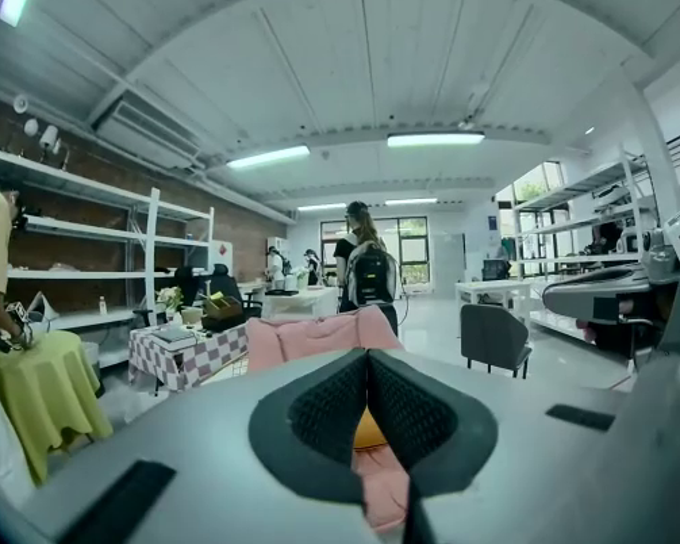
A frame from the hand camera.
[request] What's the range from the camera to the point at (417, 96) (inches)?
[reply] ~64.9 in
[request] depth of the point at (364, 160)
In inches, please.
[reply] ~126.5 in
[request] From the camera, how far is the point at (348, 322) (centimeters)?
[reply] ~96.9 cm
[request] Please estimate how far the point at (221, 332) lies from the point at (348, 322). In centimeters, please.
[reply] ~88.2 cm
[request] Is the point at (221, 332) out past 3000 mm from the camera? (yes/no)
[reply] no
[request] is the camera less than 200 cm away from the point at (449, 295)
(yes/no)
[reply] no
